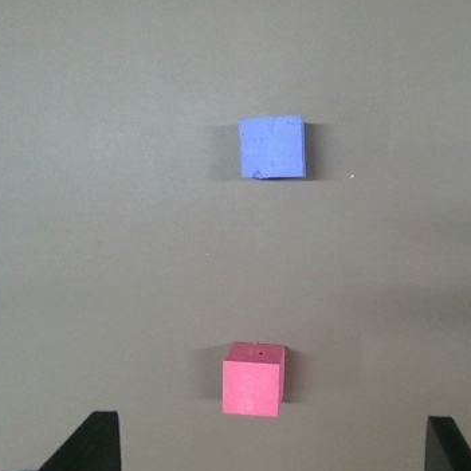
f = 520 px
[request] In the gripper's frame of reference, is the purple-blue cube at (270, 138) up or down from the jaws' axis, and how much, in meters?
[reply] up 0.139 m
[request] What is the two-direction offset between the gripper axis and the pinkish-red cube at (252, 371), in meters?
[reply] left 0.046 m, down 0.099 m
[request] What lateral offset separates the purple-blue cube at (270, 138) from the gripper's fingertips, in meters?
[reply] left 0.025 m
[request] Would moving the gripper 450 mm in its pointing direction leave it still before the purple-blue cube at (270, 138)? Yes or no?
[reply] no
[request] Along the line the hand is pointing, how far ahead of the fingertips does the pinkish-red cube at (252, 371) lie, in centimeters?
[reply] around 37.4 cm
